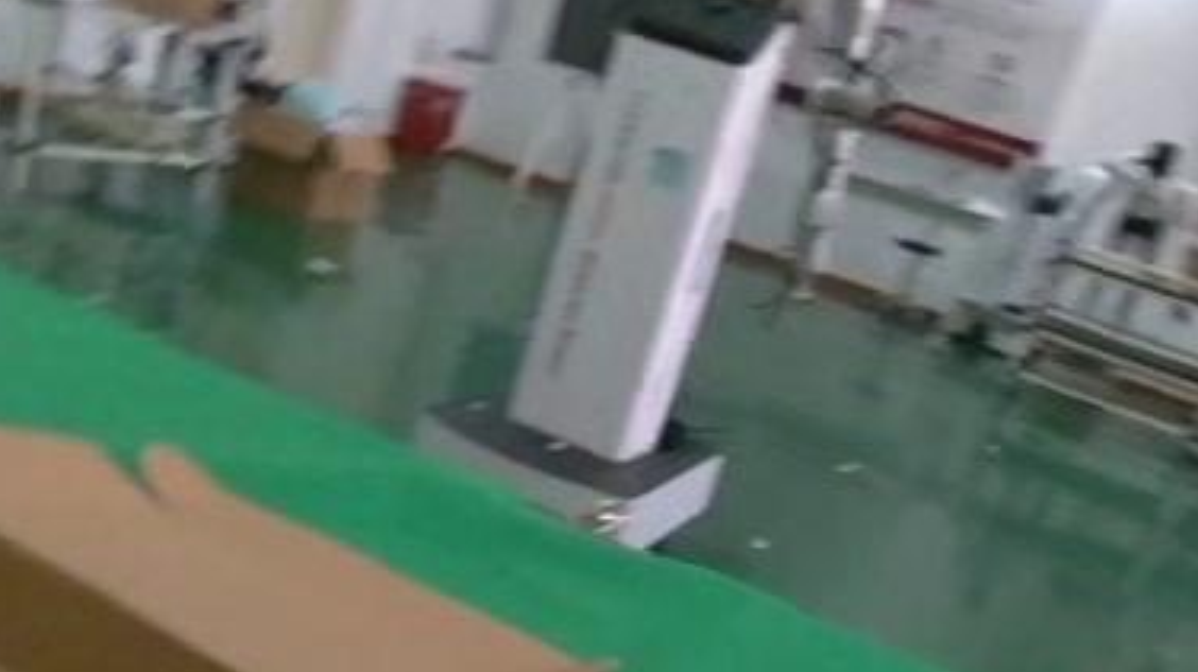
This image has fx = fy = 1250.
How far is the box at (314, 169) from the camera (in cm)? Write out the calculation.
Actual size ≈ 60.4 cm
Edge pixels: (241, 149), (376, 187)
Size in pixels = sqrt((376 - 241)^2 + (187 - 149)^2) = 140 px
Depth = focal length * actual size / size in pixels = 1250 * 60.4 / 140 = 539.3 cm
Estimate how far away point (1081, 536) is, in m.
4.181
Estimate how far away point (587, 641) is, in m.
0.683
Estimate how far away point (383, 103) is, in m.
6.801
